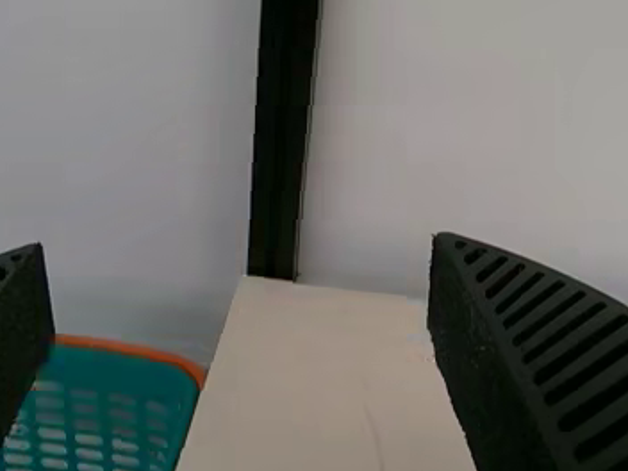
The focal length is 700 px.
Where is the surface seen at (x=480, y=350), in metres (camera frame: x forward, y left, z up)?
(0.107, -0.025, -0.018)

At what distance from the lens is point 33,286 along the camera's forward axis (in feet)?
0.40

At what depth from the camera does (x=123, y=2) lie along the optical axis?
535 mm

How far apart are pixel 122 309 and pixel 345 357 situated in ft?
0.98

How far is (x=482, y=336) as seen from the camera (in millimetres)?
106

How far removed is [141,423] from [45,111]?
285 mm

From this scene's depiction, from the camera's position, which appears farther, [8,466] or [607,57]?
[8,466]

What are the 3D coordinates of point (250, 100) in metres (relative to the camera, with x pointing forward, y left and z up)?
(0.572, 0.052, 0.111)

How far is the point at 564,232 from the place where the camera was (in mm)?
615

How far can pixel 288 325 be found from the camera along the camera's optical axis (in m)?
0.53

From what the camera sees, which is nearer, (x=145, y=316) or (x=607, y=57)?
(x=607, y=57)

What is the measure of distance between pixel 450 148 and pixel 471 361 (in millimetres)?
491

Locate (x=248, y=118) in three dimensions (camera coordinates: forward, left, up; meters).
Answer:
(0.580, 0.055, 0.097)

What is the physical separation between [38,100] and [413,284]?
373 millimetres

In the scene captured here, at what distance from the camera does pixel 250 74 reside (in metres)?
0.56

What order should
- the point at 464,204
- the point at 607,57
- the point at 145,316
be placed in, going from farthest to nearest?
1. the point at 145,316
2. the point at 464,204
3. the point at 607,57

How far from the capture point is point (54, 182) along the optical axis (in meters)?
0.63

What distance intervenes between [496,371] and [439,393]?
40.6 cm

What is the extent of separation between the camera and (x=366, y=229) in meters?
0.63

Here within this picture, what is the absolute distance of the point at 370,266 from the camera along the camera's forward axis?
0.65 meters

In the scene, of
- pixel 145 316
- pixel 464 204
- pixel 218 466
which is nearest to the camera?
pixel 218 466

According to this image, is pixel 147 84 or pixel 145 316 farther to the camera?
pixel 145 316

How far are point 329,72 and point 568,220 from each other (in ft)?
0.80
